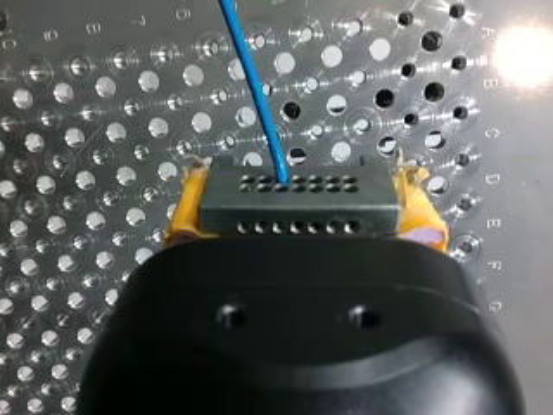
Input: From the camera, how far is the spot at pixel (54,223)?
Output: The distance between the lens and the spot at pixel (54,223) is 25.4 cm.
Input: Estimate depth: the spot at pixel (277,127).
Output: In camera coordinates, the spot at pixel (277,127) has a depth of 22.9 cm.
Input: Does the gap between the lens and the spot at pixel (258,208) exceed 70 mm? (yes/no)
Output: yes
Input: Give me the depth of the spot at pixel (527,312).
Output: In this image, the depth of the spot at pixel (527,312) is roughly 24.0 cm.
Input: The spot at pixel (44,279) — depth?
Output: In camera coordinates, the spot at pixel (44,279) has a depth of 26.3 cm.
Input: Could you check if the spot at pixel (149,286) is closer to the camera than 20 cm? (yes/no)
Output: yes
